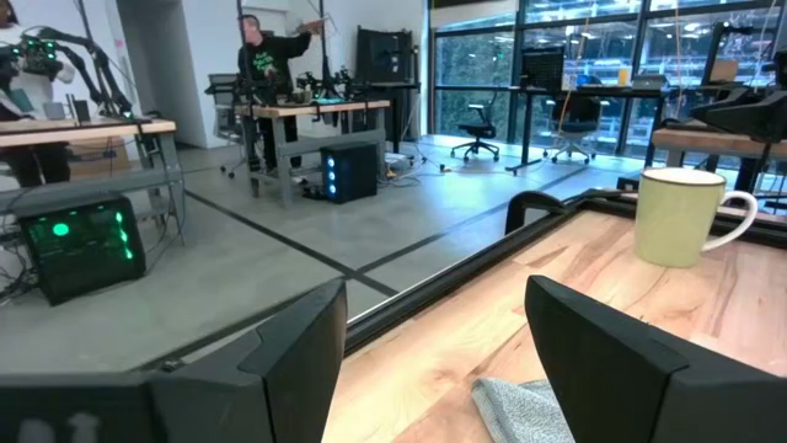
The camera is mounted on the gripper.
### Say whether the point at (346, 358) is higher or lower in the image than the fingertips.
In the image, the point at (346, 358) appears lower than the fingertips.

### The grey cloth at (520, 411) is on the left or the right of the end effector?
Right, no doubt.

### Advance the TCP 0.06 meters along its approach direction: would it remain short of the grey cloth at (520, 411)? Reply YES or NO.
YES

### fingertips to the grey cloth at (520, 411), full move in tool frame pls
You'd move 0.077 meters to the right, 0.165 meters down and 0.123 meters forward.

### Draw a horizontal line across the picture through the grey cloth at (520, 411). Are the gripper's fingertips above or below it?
In the picture, the gripper's fingertips are above the grey cloth at (520, 411).

